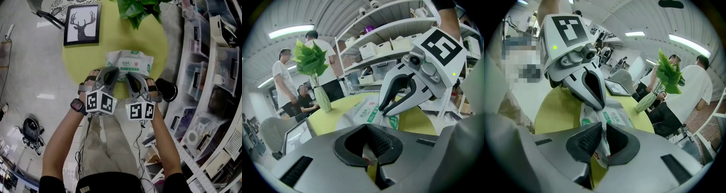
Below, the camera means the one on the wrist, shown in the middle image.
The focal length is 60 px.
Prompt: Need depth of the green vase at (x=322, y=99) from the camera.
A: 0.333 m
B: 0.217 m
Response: B: 0.217 m

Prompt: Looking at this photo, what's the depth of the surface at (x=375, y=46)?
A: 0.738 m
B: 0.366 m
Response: A: 0.738 m

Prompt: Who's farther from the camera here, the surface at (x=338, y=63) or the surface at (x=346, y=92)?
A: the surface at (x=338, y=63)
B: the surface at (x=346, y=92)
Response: A: the surface at (x=338, y=63)

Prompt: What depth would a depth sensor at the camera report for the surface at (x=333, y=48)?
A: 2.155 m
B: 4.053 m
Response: A: 2.155 m

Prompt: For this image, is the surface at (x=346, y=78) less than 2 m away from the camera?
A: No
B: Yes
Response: B: Yes

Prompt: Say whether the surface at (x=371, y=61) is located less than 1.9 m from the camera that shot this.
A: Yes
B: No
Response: A: Yes

